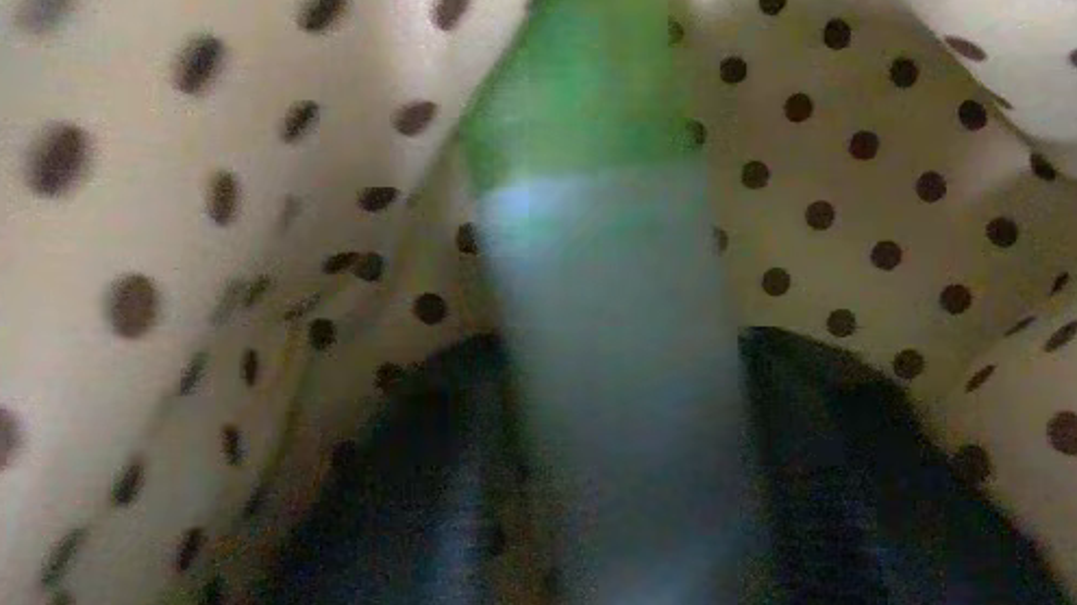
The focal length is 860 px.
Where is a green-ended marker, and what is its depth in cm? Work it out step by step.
Position in the image: (586, 170)
Endpoints: (515, 368), (735, 325)
Apparent span = √((735 - 515)² + (368 - 325)²) = 224 px
True span ≈ 2.4 cm
Depth = focal length · true span / apparent span = 860 · 2.4 / 224 = 9.2 cm
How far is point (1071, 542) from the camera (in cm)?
7.6
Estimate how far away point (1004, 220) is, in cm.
10.0
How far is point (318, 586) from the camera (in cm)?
6.6
